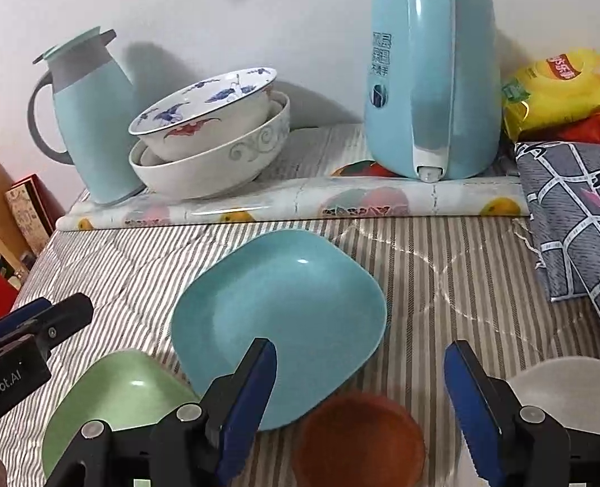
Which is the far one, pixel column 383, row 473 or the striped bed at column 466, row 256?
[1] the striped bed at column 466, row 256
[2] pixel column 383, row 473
1
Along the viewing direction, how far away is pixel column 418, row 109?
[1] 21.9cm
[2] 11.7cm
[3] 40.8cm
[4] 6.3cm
1
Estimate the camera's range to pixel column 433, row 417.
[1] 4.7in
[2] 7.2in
2
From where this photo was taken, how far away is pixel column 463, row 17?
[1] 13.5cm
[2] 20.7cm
2
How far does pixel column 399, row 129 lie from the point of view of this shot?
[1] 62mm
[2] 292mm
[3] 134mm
2
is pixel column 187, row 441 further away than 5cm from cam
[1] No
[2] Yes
2
